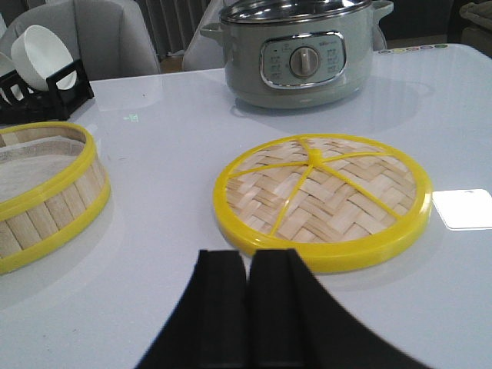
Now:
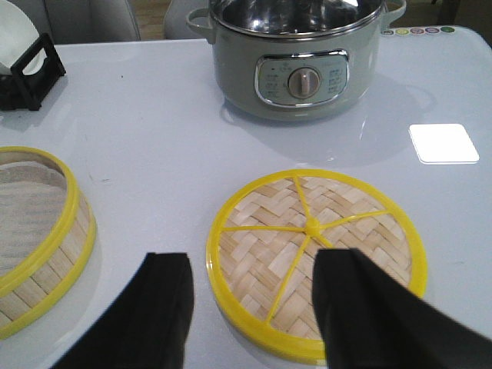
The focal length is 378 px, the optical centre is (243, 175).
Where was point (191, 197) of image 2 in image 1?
[201, 166]
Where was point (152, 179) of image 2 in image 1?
[165, 156]
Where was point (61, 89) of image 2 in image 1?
[88, 106]
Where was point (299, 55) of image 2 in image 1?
[298, 36]
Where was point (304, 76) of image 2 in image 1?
[303, 55]
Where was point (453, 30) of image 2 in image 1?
[446, 46]
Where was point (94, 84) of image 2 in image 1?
[118, 102]
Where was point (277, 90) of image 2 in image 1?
[280, 71]
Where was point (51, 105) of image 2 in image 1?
[78, 117]
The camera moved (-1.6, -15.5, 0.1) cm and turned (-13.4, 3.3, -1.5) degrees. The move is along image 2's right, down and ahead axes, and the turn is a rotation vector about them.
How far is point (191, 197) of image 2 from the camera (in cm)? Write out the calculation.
In image 1: (201, 166)
Lens distortion: small
With the camera's turn undone = (201, 166) rotated by (13.4, -3.3, 1.5) degrees = (178, 73)
Parallax in y = 73 − 197 = -124 px
Pixels from centre = 73 − 175 = -102 px
Depth = (focal length × move down − pixels from centre × move ahead) ÷ parallax = (378 × (-15.5) − (-102) × 0.1) ÷ (-124) = (-5859 − (-10.2)) ÷ (-124) = -5848.8 ÷ (-124) = 47.2 cm
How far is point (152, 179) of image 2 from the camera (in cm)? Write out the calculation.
In image 1: (165, 156)
Lens distortion: small
With the camera's turn undone = (165, 156) rotated by (13.4, -3.3, 1.5) degrees = (140, 61)
Parallax in y = 61 − 179 = -118 px
Pixels from centre = 61 − 175 = -114 px
Depth = (focal length × move down − pixels from centre × move ahead) ÷ parallax = (378 × (-15.5) − (-114) × 0.1) ÷ (-118) = (-5859 − (-11.4)) ÷ (-118) = -5847.6 ÷ (-118) = 49.6 cm
